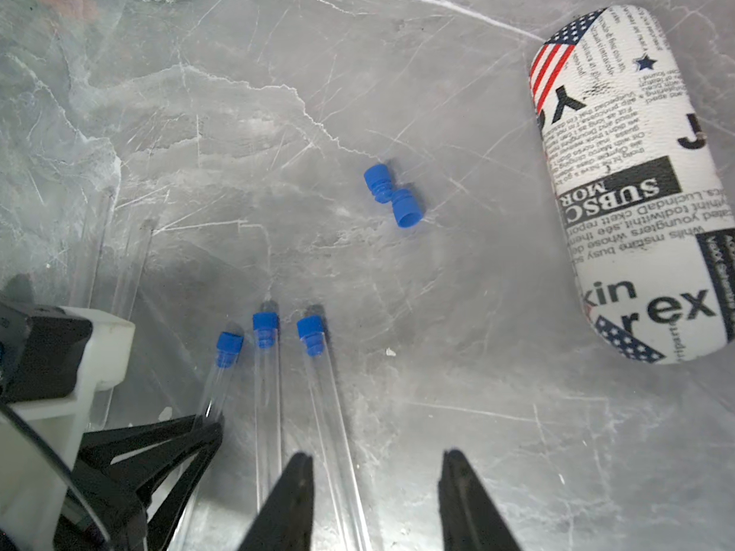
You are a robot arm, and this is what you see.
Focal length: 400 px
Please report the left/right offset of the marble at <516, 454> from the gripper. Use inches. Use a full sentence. Compared with the fingertips, the marble at <516, 454> sits off to the side by 2.9 in right.
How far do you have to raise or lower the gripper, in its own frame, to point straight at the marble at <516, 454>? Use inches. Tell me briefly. Move 3.2 in down.
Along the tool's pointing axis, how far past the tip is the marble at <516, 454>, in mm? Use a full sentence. Moving straight along its axis, the tool tip reaches the level of the marble at <516, 454> after 69 mm.
